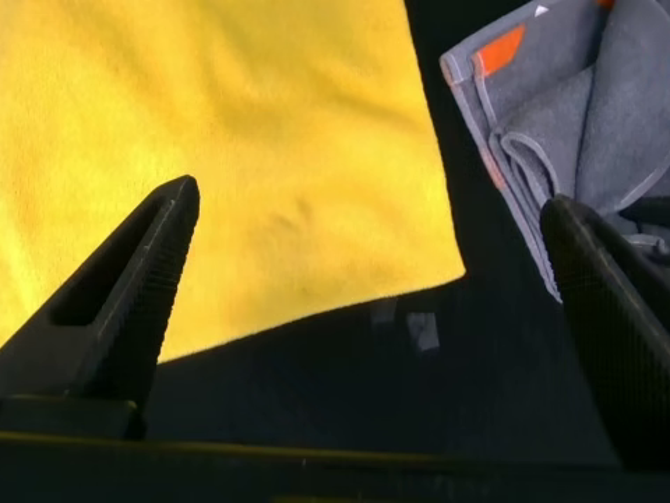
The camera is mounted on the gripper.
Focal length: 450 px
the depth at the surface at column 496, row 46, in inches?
11.4 in
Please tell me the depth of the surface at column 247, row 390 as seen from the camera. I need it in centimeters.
26.4 cm
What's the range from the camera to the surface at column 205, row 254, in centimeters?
25.2 cm
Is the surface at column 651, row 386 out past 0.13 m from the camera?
Nope
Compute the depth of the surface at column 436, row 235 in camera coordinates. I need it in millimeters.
287 mm
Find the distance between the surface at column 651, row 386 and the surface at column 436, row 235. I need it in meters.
0.209 m
